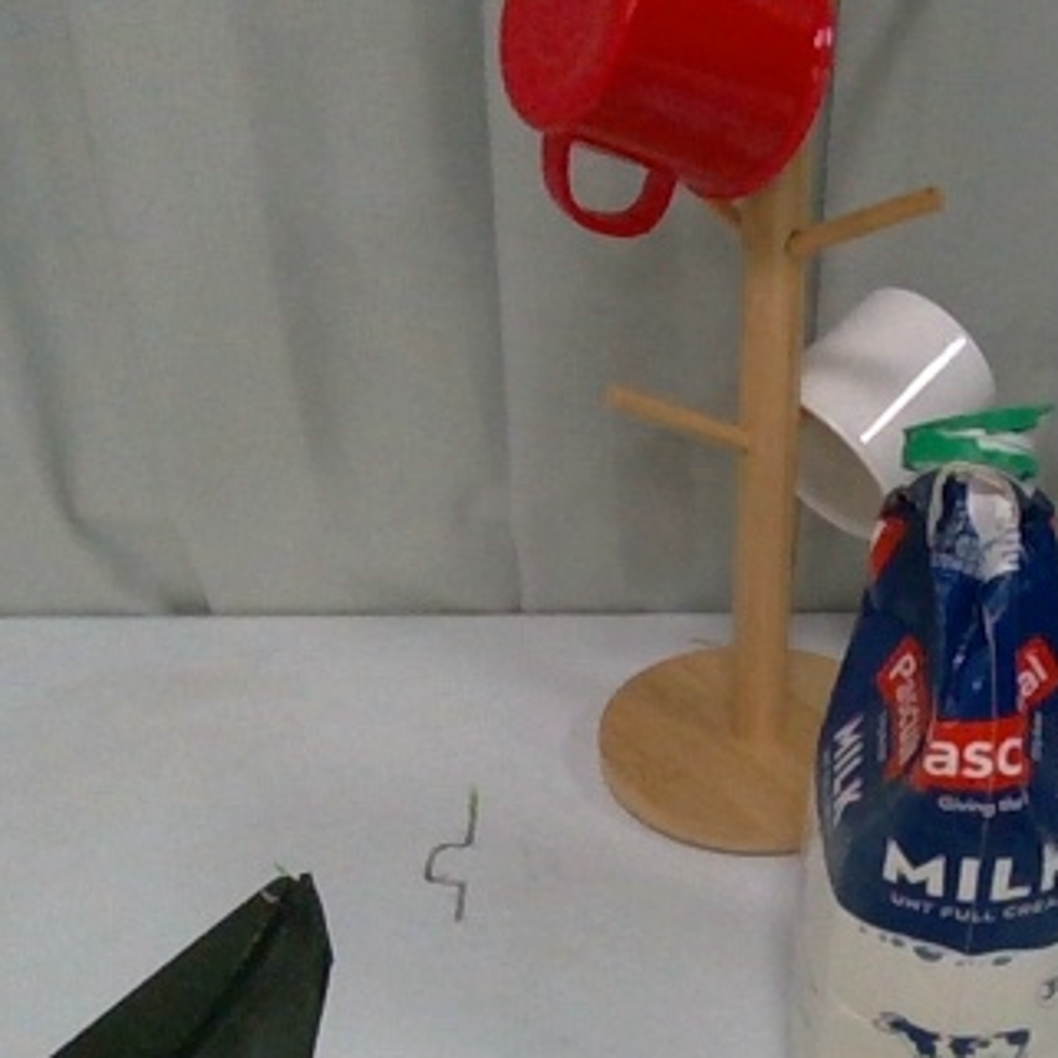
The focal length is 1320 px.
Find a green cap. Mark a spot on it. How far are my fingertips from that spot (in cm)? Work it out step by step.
Where the fingertips would meet: pixel (836, 891), depth ≈ 10.2 cm
Green cap: pixel (997, 436), depth ≈ 28.9 cm
Forward = object depth − fingertip depth = 28.9 − 10.2 = 18.7 cm
Right of the fingertips ≈ 5.2 cm
Down from the fingertips ≈ -6.0 cm
Distance = √(forward² + right² + down²) = √(18.7² + 5.2² + (-6.0)²) = 20.3 cm
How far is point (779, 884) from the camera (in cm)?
47.0
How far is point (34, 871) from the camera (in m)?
0.47
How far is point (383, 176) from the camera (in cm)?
49.0
